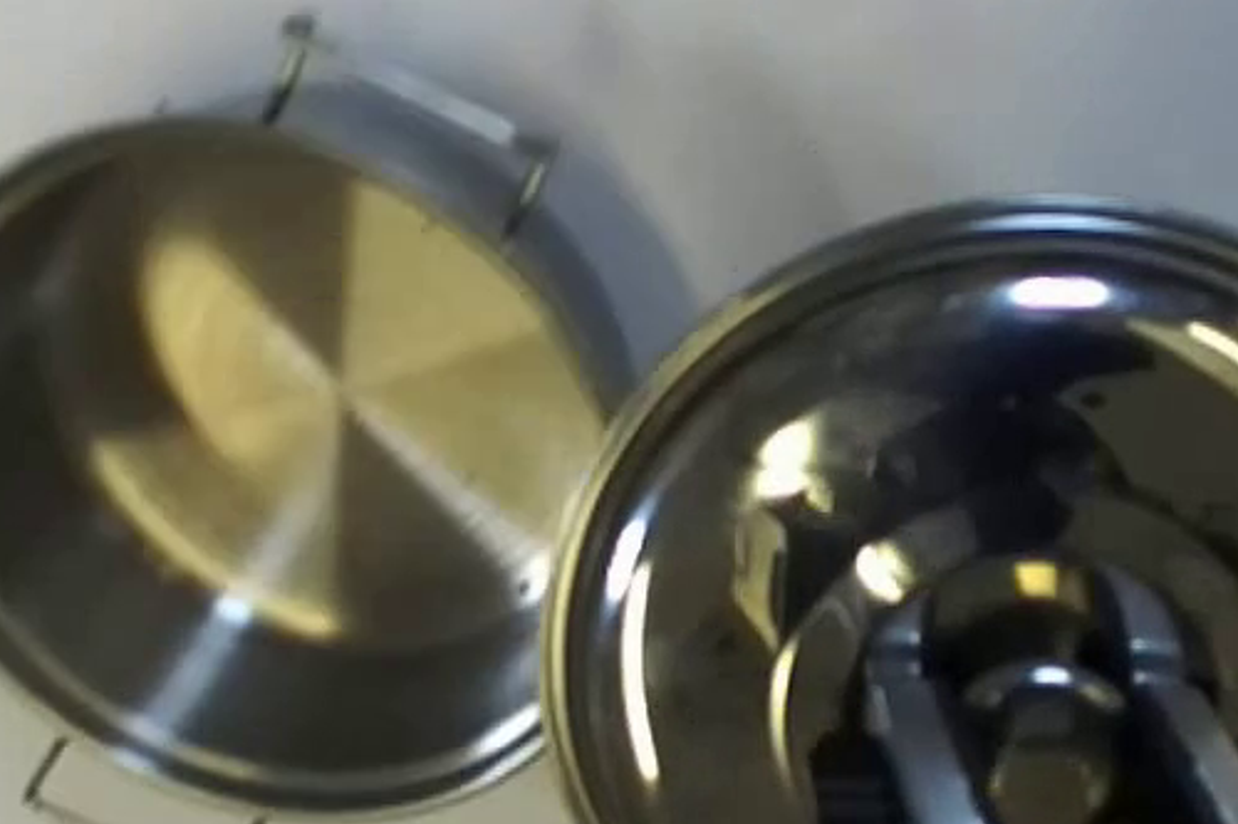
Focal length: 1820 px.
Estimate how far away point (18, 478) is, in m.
0.257
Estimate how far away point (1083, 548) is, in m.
0.183
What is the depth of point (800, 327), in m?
0.184
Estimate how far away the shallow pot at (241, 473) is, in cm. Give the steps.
Actual size: about 10.2 cm
Edges: (127, 762), (375, 73)
Size in the image = sqrt((375 - 127)^2 + (762 - 73)^2) = 732 px
Depth = focal length * actual size / size in the image = 1820 * 10.2 / 732 = 25.4 cm
